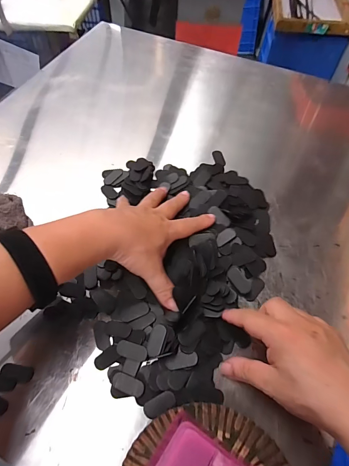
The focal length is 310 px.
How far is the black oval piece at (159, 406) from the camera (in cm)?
29.9
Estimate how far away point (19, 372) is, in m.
0.320
